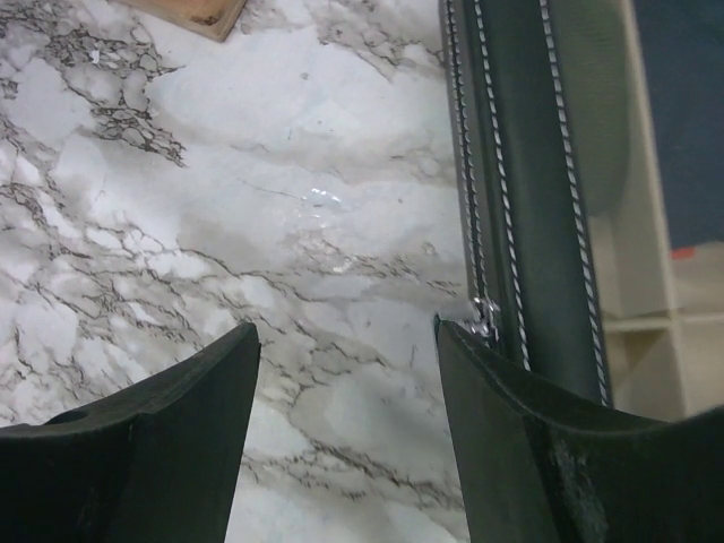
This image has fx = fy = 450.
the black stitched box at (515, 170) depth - 135 millimeters
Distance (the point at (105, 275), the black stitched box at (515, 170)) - 219 millimeters
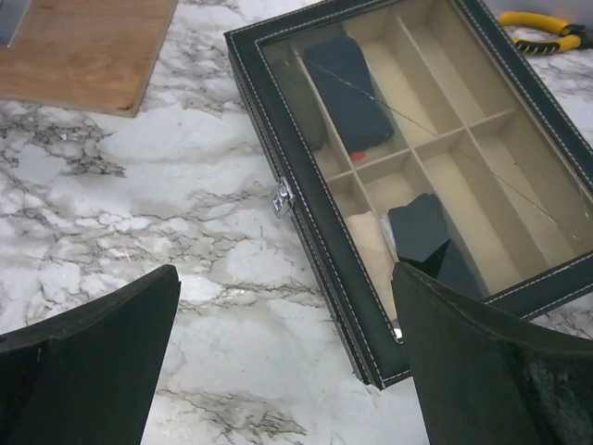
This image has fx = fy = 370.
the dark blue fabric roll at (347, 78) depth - 357 millimeters
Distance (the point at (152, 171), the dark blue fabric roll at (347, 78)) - 224 millimeters
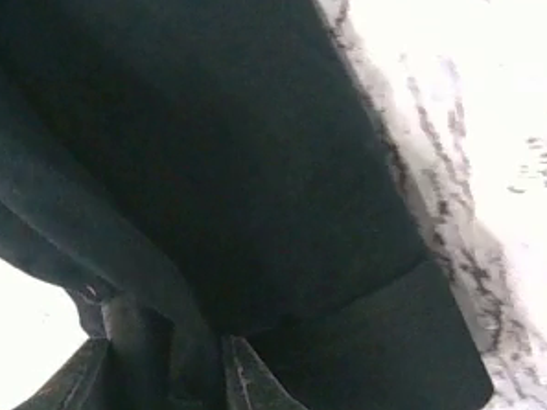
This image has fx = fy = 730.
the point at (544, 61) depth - 128 millimeters
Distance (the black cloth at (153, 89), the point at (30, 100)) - 32 millimeters
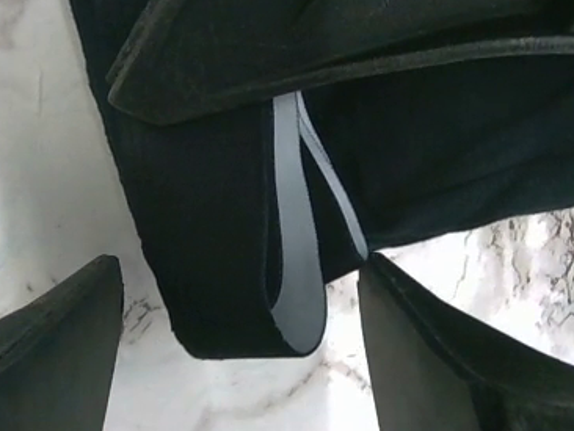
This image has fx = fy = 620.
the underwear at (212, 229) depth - 126 millimeters
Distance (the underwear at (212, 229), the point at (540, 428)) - 84 millimeters
